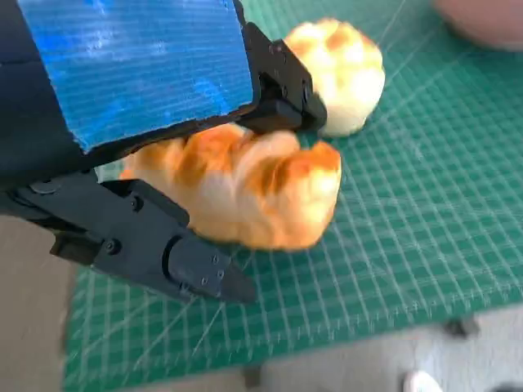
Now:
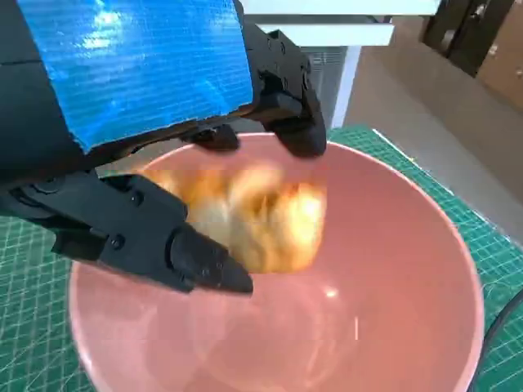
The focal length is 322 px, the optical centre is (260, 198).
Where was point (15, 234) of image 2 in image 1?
out of view
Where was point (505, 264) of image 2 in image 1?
out of view
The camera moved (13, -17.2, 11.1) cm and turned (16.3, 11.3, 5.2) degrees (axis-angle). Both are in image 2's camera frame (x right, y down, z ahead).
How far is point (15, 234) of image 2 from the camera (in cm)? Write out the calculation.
In image 1: out of view, so can't triangulate
Depth ≈ 27.9 cm
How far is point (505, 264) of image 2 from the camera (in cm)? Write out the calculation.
In image 1: out of view, so can't triangulate
Depth ≈ 27.7 cm
